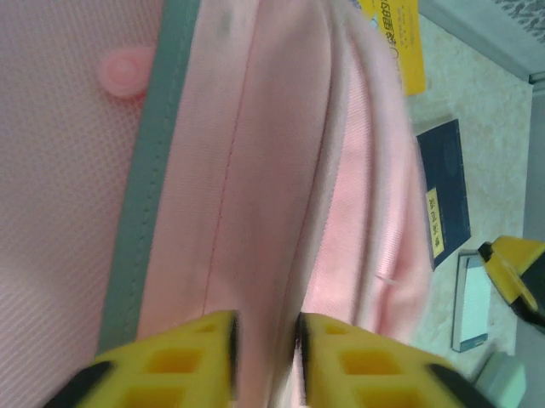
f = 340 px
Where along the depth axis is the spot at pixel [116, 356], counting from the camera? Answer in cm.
Estimated at 6.6 centimeters.
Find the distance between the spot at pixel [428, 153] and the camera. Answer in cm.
It's 43.1 centimeters away.
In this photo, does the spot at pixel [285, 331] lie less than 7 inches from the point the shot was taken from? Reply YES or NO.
YES.
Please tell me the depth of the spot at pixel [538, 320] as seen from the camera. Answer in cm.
Close to 31.8 centimeters.
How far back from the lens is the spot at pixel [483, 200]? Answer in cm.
Approximately 55.5 centimeters.
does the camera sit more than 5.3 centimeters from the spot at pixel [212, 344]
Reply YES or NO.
YES.
